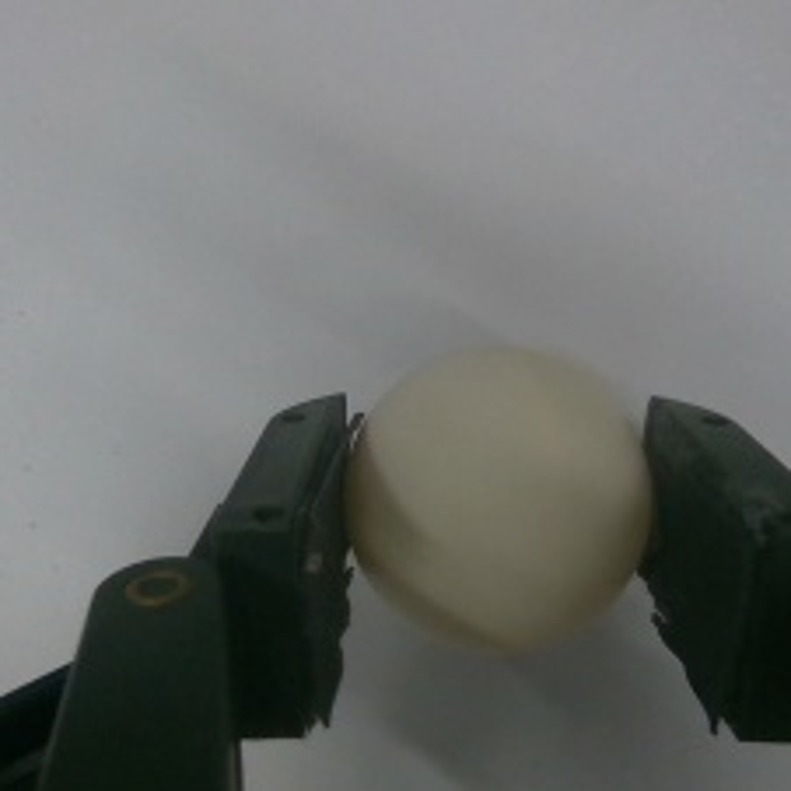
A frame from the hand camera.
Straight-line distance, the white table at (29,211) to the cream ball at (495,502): 123 millimeters.
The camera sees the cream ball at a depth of 88 millimeters.
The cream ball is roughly 36 millimeters across.
